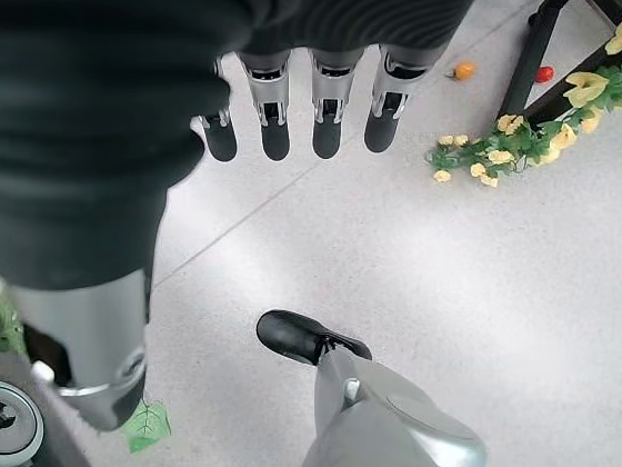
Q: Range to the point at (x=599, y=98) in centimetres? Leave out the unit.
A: 41.9
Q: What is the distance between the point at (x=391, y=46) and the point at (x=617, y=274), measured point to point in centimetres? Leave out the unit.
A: 72.0
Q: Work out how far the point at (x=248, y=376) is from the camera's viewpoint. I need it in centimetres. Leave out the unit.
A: 55.9
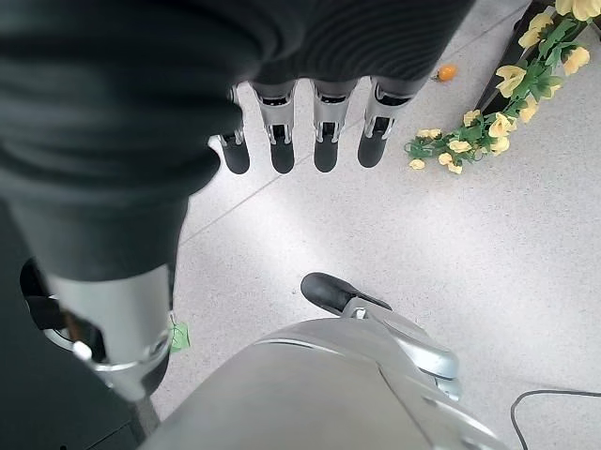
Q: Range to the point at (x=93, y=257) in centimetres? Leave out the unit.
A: 5.8
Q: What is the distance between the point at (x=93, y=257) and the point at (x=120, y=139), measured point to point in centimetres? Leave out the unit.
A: 2.5
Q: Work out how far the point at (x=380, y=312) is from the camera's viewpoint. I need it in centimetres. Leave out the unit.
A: 34.3
